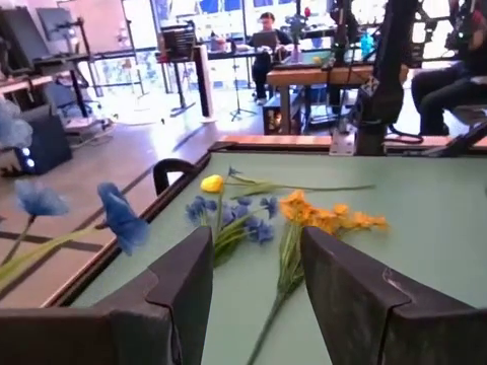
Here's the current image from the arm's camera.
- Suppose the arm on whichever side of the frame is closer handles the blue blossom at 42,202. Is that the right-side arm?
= no
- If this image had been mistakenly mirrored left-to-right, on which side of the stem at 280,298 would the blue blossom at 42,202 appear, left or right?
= right
